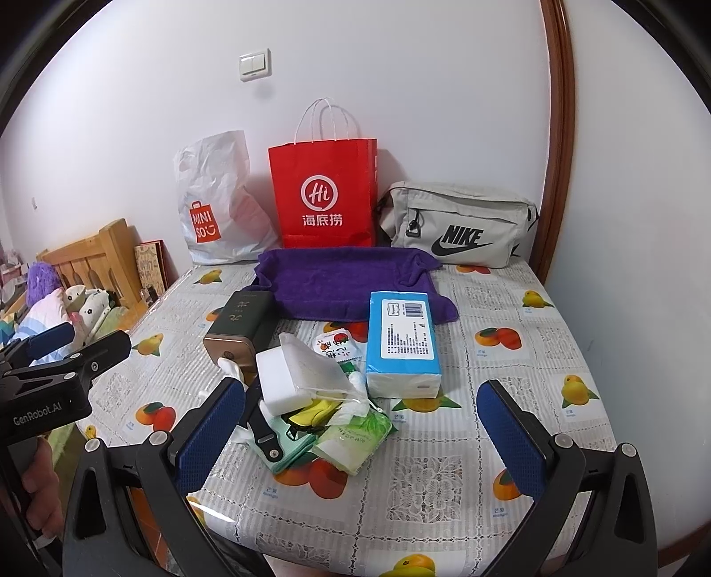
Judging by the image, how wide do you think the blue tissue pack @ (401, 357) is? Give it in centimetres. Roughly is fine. 9
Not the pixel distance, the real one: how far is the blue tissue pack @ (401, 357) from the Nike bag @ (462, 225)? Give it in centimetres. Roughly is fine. 38
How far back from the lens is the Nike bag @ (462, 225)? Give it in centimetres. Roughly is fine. 56
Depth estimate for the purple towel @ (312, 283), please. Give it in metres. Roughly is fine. 0.55
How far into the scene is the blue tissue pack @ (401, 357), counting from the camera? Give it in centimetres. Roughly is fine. 32
